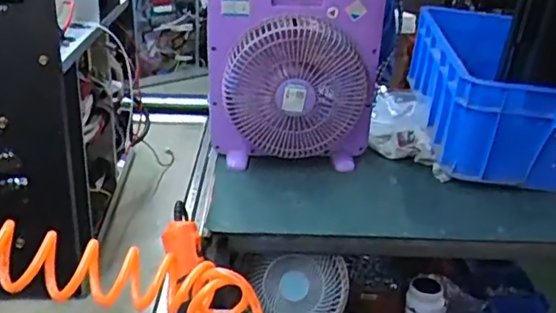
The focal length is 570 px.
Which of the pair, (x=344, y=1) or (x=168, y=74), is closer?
(x=344, y=1)

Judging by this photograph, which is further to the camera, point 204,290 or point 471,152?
point 471,152

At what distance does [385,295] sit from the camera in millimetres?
1294

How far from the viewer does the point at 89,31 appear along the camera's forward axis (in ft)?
2.57

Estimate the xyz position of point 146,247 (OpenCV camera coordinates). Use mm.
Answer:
(-211, 147, 912)

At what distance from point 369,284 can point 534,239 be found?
541mm

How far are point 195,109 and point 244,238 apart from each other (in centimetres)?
69.9

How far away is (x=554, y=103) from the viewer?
3.133ft

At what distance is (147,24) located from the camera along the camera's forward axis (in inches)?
58.91

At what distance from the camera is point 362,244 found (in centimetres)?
91.0

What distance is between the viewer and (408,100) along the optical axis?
1.28 meters

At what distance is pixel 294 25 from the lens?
94.5cm

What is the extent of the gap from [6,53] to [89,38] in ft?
0.61

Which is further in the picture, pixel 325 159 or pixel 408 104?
pixel 408 104

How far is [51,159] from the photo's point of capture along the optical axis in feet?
2.23

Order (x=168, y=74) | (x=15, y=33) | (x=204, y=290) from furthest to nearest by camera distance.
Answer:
(x=168, y=74) → (x=15, y=33) → (x=204, y=290)

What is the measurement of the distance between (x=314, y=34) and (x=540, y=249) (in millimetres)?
492

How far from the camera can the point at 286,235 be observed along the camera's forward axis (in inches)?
35.54

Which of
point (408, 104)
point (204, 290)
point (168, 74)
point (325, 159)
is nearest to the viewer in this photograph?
point (204, 290)

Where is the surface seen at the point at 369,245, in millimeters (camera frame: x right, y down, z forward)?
(145, 141, 913)

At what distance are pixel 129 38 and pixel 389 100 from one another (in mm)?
643

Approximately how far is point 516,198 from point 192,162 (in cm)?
60.4

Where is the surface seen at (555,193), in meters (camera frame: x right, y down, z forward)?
(0.497, 0.066, 1.034)
